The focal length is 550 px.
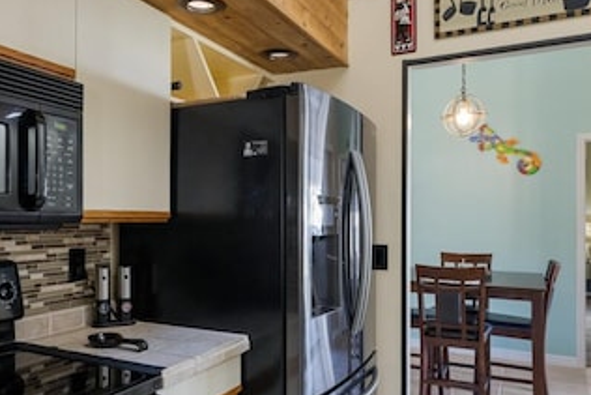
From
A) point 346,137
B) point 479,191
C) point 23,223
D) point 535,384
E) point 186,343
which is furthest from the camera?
point 479,191

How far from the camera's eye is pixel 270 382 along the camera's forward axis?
1792 millimetres

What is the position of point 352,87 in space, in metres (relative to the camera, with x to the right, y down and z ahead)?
(0.26, -0.52, 2.72)

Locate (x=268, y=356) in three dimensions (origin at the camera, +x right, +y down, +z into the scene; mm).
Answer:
(-96, 534, 1799)

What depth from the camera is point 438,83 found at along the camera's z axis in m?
5.61

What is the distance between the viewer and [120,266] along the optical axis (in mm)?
2048

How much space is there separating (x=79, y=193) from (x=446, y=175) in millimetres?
4542

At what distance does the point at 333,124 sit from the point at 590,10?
1144 millimetres

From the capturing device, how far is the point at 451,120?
428cm

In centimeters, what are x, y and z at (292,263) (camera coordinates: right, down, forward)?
(-2, 22, 178)

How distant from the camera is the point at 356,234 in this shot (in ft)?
7.28

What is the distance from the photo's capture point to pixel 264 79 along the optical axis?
2.72 meters

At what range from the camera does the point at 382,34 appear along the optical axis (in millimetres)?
2667

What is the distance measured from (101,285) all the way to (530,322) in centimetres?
302

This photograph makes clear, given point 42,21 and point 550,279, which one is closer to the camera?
point 42,21

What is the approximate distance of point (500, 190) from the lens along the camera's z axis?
5.36 metres

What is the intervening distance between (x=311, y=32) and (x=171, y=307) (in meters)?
1.22

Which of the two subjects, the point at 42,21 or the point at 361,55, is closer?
the point at 42,21

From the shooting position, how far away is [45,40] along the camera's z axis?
4.80 feet

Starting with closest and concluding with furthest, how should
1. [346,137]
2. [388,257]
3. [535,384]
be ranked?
[346,137] → [388,257] → [535,384]

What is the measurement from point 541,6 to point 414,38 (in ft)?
1.66

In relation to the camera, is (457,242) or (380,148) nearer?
(380,148)

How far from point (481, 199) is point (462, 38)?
316cm
